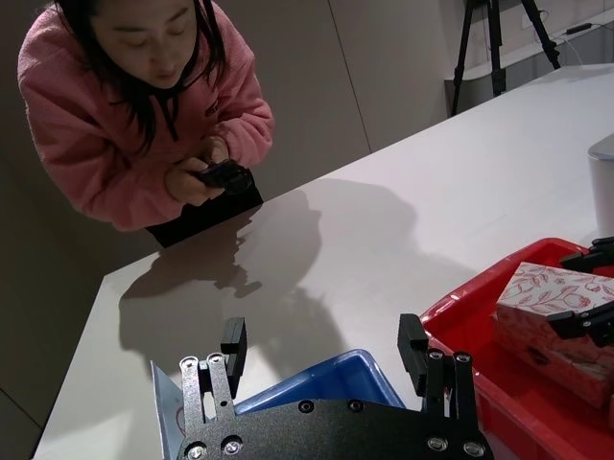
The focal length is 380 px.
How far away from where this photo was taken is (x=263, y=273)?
625 millimetres

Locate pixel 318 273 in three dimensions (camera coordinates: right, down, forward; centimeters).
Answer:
(1.9, 6.0, 57.8)

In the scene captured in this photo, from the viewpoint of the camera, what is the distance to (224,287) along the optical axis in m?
0.638

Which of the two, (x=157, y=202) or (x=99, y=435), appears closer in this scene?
(x=99, y=435)

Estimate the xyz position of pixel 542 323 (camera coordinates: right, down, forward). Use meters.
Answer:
(0.191, 0.072, 0.303)

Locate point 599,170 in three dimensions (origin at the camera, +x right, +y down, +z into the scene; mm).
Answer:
(308, -68, 392)

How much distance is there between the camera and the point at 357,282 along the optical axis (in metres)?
0.531

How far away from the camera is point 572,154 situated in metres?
0.624

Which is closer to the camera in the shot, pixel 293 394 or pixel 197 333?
pixel 293 394

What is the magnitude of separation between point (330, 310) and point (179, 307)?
0.277 meters

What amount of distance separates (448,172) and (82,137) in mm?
661

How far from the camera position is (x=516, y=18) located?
214.2 cm

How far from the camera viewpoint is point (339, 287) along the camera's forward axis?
53.3cm

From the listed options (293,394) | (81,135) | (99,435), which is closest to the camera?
(293,394)

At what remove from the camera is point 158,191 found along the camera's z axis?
0.648m

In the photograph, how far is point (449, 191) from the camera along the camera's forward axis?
2.117 feet

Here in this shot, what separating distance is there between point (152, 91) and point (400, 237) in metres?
0.508

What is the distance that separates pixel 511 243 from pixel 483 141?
35.0 centimetres

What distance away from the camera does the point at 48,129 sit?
629 mm

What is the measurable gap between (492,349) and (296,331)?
0.762 ft

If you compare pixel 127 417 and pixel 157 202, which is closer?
pixel 127 417

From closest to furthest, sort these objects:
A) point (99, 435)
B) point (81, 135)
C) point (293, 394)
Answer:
point (293, 394)
point (99, 435)
point (81, 135)

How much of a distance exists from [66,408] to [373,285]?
455 millimetres
